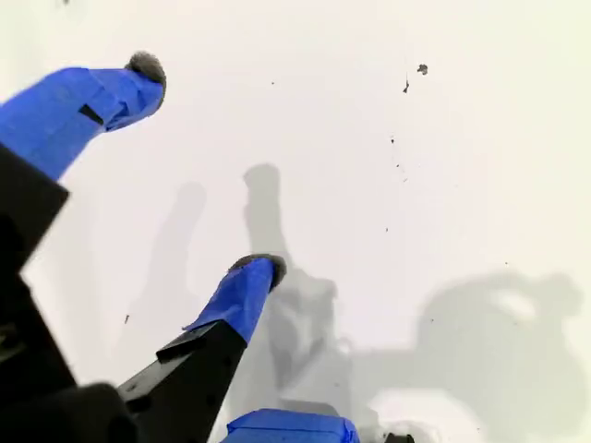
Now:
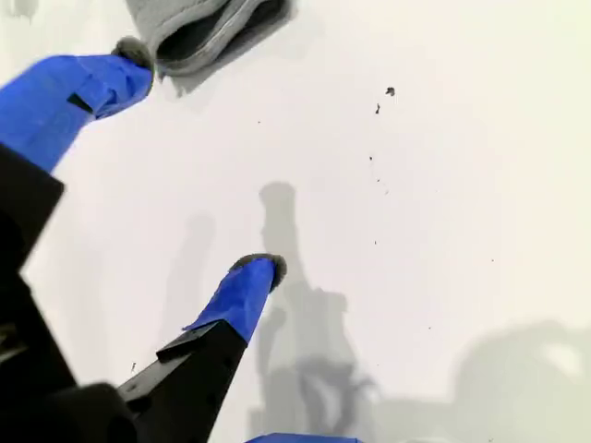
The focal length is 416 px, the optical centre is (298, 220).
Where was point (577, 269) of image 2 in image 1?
[573, 277]
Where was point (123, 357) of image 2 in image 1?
[114, 308]
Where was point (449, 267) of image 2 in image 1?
[447, 259]
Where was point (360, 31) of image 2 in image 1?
out of view
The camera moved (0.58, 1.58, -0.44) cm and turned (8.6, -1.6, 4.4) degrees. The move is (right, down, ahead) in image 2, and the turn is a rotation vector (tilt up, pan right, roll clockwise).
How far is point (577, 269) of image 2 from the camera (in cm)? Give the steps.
Match in image 1: (573, 277)
Lens distortion: small
Without the rotation = (573, 277) rotated by (-8.6, 1.6, -4.4) degrees = (605, 321)
Shift in y = 321 - 269 = 52 px
Pixels from centre = 321 - 220 = 101 px
Depth = (focal length * move down - pixels from centre * move ahead) / shift = (416 * 1.58 - 101 * (-0.44)) / 52 = (657.28 - (-44.44)) / 52 = 701.72 / 52 = 13.5 cm
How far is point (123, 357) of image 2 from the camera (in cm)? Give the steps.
Match in image 1: (114, 308)
Lens distortion: small
Without the rotation = (114, 308) rotated by (-8.6, 1.6, -4.4) degrees = (129, 389)
Shift in y = 389 - 357 = 32 px
Pixels from centre = 389 - 220 = 169 px
Depth = (focal length * move down - pixels from centre * move ahead) / shift = (416 * 1.58 - 169 * (-0.44)) / 32 = (657.28 - (-74.36)) / 32 = 731.64 / 32 = 22.9 cm
